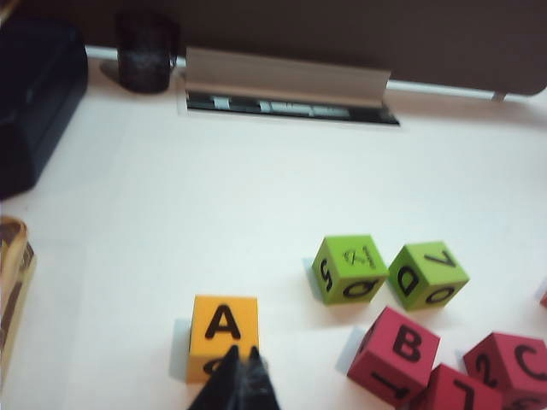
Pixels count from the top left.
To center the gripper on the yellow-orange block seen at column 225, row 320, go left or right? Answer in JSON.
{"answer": "left"}
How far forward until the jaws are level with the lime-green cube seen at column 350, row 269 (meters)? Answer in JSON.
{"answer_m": 0.225}
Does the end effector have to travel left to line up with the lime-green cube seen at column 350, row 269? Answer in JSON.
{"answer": false}
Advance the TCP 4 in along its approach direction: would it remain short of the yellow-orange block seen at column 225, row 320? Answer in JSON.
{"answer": true}
